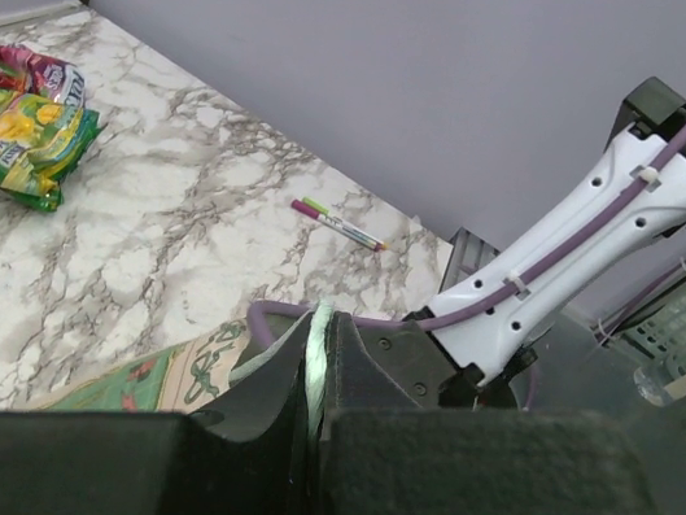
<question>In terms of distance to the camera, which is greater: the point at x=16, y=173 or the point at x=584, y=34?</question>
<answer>The point at x=584, y=34.</answer>
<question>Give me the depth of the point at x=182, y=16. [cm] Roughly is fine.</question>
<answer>83cm.</answer>
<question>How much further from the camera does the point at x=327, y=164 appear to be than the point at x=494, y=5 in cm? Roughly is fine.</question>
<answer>20cm.</answer>
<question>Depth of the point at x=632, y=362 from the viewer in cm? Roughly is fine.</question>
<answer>84cm.</answer>
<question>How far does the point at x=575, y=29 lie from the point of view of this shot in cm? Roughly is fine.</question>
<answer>64cm.</answer>
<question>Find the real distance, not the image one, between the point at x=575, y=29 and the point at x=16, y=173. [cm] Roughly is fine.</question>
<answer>66cm.</answer>
